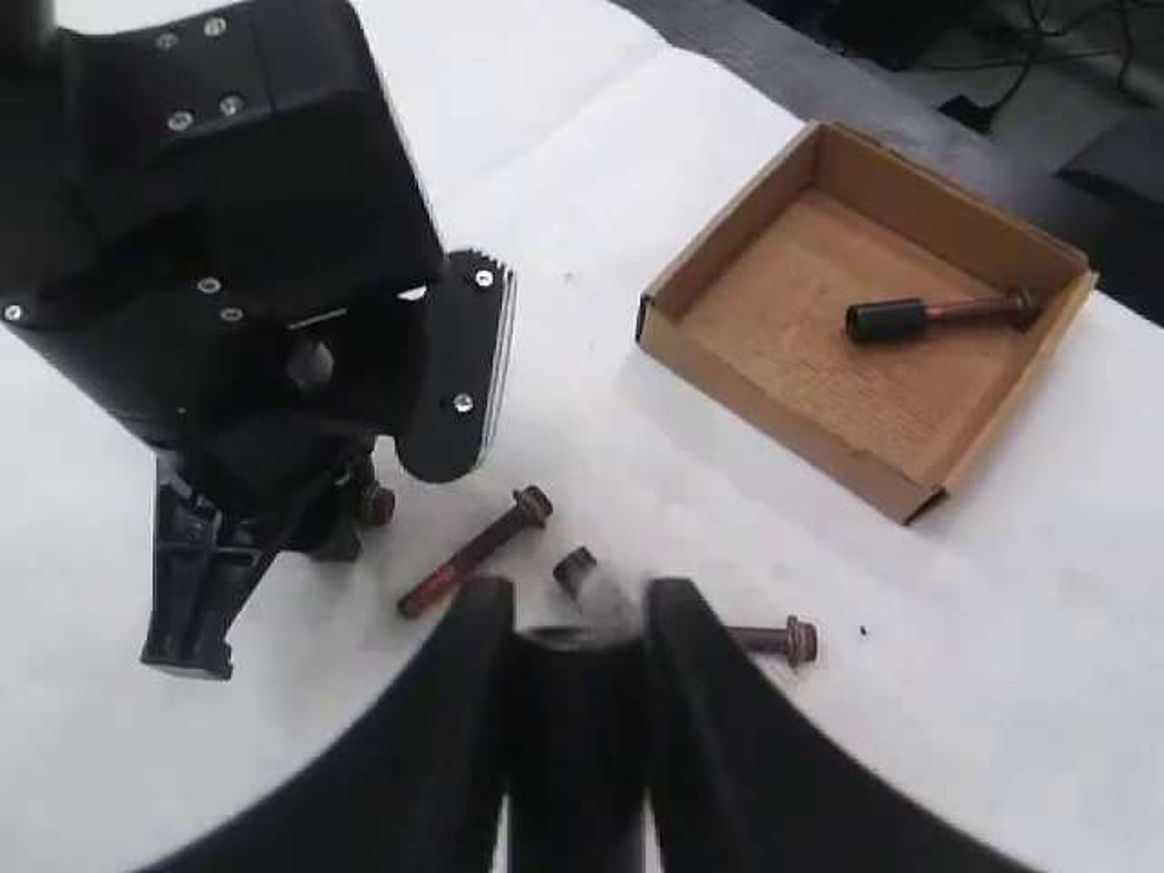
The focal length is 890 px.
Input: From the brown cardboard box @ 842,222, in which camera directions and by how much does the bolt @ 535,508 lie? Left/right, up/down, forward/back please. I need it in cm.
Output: 16.1 centimetres to the left, then 14.1 centimetres down, then 11.2 centimetres back
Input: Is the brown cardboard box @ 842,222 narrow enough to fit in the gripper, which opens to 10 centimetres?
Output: no
